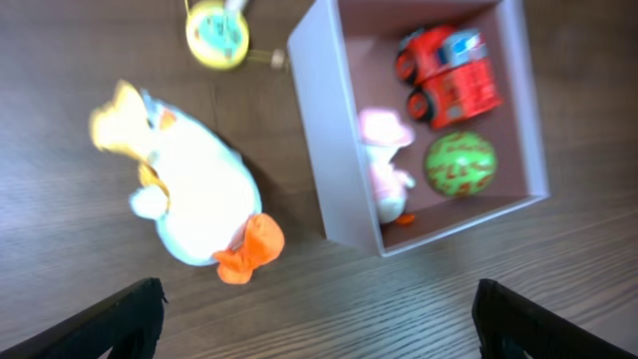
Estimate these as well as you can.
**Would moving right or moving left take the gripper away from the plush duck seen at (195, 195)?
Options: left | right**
right

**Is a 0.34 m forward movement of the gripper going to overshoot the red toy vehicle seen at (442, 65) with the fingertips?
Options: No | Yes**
Yes

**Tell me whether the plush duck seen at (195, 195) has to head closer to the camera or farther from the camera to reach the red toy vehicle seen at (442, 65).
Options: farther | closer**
farther

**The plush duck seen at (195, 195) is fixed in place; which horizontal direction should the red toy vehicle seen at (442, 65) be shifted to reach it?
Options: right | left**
left

